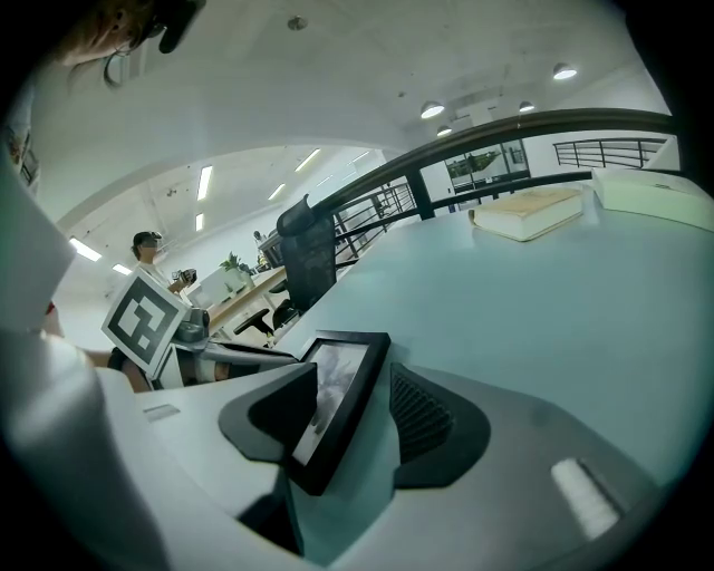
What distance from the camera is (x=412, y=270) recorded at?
28.8cm

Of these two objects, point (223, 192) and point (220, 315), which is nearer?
point (220, 315)

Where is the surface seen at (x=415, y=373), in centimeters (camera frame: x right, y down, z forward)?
(3.2, 4.9, 8.0)

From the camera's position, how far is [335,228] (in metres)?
0.796

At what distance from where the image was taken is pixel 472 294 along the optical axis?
6.71 inches

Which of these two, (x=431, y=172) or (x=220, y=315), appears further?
(x=431, y=172)

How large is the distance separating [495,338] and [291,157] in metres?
5.083

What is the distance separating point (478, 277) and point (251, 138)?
2444 mm

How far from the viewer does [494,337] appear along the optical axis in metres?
0.116

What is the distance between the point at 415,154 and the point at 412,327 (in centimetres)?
65.7

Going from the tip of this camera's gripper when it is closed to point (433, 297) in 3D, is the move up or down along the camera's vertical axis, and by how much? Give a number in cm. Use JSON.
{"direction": "up", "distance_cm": 3.3}

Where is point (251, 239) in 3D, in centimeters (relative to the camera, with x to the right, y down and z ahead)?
(-314.8, -129.0, 453.8)

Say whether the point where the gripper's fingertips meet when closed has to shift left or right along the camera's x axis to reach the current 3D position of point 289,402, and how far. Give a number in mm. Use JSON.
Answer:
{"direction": "left", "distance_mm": 25}

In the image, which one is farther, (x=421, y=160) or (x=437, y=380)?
(x=421, y=160)

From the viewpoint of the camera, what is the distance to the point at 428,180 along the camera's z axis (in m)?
4.757

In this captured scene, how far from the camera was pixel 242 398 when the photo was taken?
0.162 feet

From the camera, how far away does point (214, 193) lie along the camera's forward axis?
2.926m

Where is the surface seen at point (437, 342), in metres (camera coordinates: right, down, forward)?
(0.077, 0.057, 0.143)

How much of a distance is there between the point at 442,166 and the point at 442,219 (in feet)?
19.091

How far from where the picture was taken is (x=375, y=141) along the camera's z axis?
320.6 cm

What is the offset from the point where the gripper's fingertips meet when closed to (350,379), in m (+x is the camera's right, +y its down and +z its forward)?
(0.003, 0.037, 0.034)

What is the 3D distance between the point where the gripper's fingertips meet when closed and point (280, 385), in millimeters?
50

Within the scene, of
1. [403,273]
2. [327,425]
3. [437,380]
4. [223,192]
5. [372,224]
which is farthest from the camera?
[223,192]

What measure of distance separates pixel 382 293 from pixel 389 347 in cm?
11.1

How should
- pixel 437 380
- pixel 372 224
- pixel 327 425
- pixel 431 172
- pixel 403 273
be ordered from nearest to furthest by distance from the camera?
pixel 437 380
pixel 327 425
pixel 403 273
pixel 372 224
pixel 431 172

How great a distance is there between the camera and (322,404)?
12.6 cm

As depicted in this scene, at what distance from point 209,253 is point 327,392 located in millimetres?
5319
